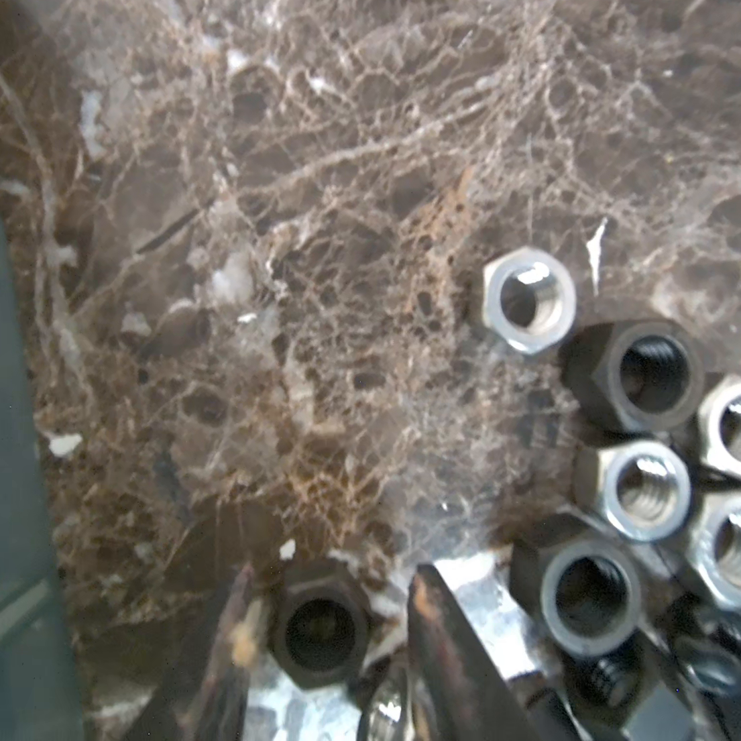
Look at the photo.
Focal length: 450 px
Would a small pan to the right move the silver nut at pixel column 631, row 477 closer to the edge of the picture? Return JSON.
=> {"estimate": "no"}
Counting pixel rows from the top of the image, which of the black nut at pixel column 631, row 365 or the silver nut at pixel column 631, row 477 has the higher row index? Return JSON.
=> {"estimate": "the silver nut"}
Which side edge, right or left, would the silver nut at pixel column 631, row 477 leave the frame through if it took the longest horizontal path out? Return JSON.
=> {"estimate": "left"}
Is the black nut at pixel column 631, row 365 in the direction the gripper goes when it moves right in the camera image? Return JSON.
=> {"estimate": "yes"}
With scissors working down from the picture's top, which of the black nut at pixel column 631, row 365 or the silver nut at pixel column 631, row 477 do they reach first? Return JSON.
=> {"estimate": "the black nut"}
